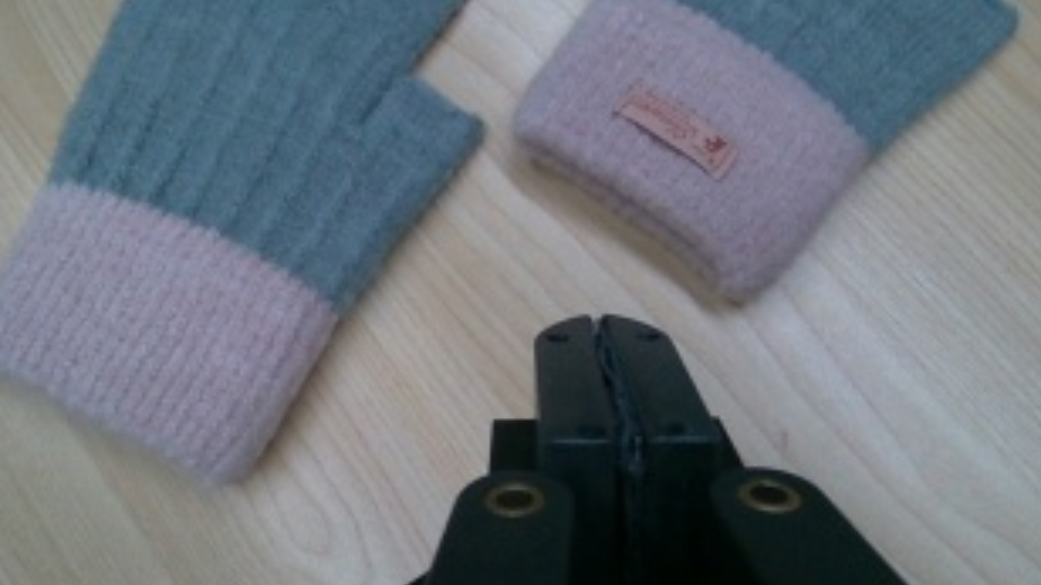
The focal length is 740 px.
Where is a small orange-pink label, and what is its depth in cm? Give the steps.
Position in the image: (670, 123)
Endpoints: (630, 95), (731, 163)
Apparent size = √((731 - 630)² + (163 - 95)²) = 122 px
Physical size ≈ 3.0 cm
Distance = focal length · physical size / apparent size = 740 · 3.0 / 122 = 18.2 cm
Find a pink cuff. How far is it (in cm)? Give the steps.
Position in the image: (136, 316)
Endpoints: (13, 257), (291, 396)
Apparent size = √((291 - 13)² + (396 - 257)²) = 311 px
Physical size ≈ 7.9 cm
Distance = focal length · physical size / apparent size = 740 · 7.9 / 311 = 18.8 cm
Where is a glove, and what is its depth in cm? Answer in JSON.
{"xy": [261, 147], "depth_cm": 19.0}
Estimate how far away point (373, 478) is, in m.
0.183
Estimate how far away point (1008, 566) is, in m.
0.176
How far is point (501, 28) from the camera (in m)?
0.208
